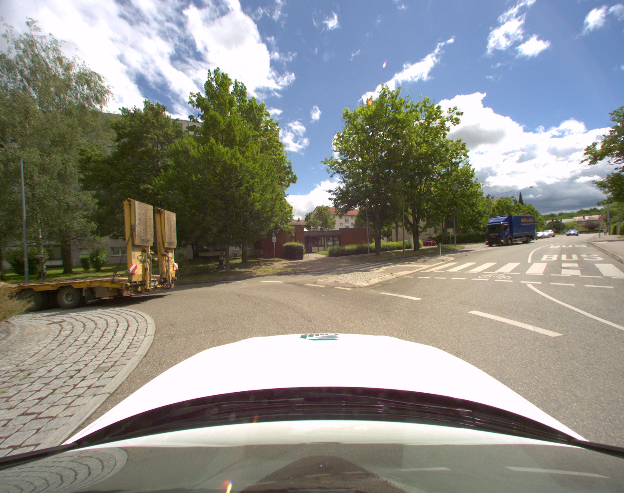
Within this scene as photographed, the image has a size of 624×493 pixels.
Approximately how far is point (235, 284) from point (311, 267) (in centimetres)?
748

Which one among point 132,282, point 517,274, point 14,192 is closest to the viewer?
point 132,282

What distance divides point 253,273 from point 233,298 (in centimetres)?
786

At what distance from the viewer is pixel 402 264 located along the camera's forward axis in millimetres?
15825

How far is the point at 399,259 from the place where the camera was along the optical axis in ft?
69.7

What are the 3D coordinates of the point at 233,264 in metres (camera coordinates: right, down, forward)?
(-8.60, 1.96, 24.26)

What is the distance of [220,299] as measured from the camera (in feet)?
25.9

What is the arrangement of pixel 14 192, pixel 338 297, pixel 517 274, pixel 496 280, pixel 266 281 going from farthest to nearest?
pixel 14 192
pixel 266 281
pixel 517 274
pixel 496 280
pixel 338 297

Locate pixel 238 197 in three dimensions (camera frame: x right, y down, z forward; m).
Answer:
(-4.51, -2.72, 13.56)

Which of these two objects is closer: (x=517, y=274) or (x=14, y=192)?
(x=517, y=274)

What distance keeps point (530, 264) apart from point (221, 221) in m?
16.4

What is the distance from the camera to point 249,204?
1390 centimetres

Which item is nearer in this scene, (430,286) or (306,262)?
(430,286)

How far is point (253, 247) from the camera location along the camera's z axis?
1642 inches

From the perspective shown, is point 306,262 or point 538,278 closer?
point 538,278

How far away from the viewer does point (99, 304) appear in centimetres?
864

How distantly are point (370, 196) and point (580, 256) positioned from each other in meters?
13.5

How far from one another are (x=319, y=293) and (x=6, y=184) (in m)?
21.8

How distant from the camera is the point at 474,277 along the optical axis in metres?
9.09

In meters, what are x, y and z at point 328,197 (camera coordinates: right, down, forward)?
(1.19, -4.51, 22.47)

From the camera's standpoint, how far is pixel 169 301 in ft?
26.5

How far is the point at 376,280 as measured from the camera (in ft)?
32.7

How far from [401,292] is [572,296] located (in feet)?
12.8
